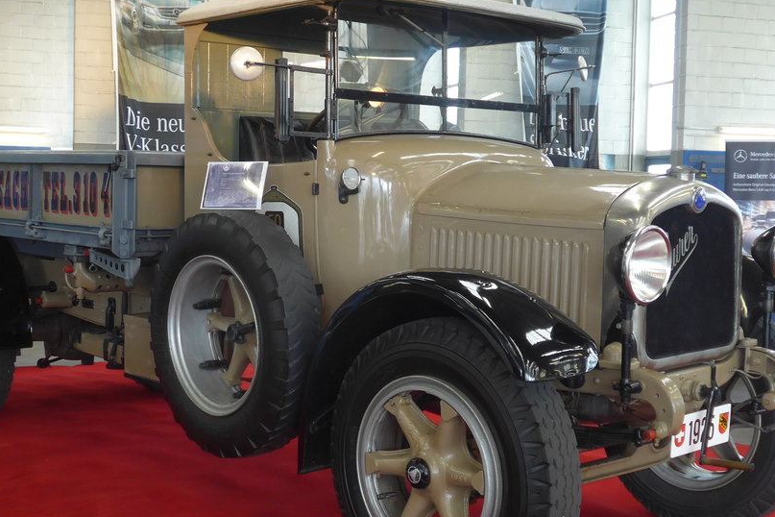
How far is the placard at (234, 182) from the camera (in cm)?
480.3
